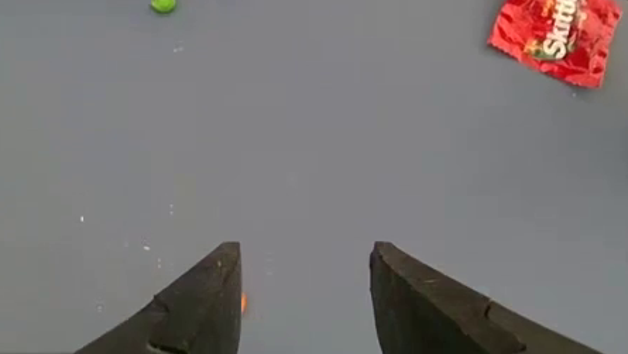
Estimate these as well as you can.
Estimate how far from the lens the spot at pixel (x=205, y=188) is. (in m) around 0.236 m
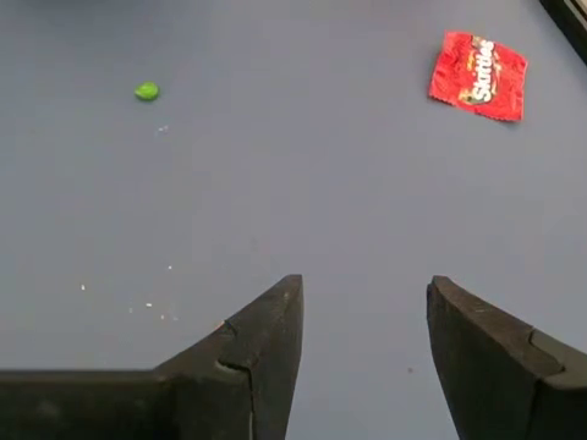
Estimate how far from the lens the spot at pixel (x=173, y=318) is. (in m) around 0.214 m
